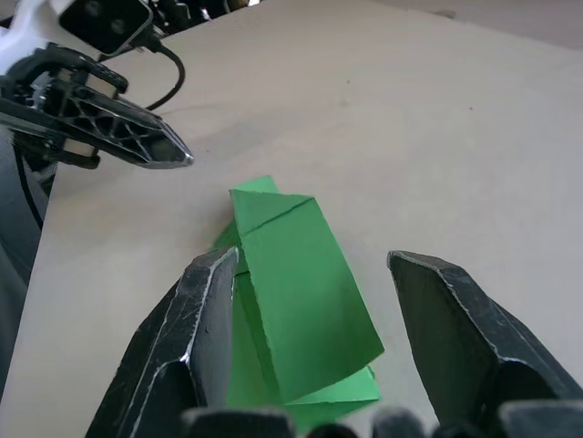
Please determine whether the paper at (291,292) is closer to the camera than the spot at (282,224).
yep
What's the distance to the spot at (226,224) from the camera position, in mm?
200 mm
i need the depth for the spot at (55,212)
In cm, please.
26.0 cm
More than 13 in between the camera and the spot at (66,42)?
nope
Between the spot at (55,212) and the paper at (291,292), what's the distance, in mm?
228 mm
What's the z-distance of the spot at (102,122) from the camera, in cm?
18.0 cm
